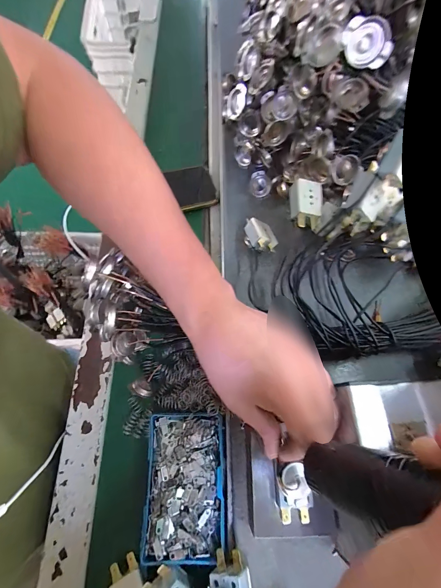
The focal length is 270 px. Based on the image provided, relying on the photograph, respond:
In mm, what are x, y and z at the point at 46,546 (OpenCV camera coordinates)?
(-155, 225, 238)

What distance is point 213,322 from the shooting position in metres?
0.196

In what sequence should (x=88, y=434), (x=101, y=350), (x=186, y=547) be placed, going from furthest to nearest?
(x=101, y=350)
(x=88, y=434)
(x=186, y=547)

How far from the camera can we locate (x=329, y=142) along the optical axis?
0.273 meters

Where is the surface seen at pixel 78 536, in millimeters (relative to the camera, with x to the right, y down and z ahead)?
(-129, 220, 241)

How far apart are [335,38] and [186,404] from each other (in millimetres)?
357

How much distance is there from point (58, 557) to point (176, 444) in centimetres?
13.3

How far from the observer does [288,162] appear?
35.5cm

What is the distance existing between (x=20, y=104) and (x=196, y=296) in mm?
163

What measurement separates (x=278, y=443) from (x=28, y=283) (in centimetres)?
80.2

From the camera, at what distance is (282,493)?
0.682 feet

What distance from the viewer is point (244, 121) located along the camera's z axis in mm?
332

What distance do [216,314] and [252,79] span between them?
0.993 feet

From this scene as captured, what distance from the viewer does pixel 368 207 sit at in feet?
0.807

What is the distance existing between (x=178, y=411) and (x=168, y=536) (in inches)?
3.88

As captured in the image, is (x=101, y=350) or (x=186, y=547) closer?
(x=186, y=547)

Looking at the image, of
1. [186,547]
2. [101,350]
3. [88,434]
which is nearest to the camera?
[186,547]

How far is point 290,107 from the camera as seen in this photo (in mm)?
308

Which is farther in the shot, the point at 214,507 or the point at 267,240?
the point at 267,240

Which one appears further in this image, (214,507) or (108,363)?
(108,363)

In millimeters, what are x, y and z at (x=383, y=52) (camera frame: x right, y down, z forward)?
(131, -195, 215)

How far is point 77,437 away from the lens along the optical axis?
27.2 cm

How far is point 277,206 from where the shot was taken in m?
0.359
